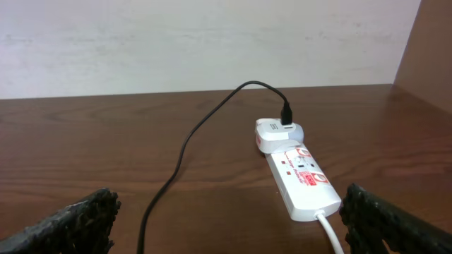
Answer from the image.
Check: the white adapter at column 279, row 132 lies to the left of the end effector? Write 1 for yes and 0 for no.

0

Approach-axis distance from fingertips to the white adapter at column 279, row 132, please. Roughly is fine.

9 inches

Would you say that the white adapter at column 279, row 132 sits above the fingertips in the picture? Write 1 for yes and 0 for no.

1

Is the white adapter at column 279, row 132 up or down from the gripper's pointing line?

down

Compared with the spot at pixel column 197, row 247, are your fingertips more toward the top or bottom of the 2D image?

top

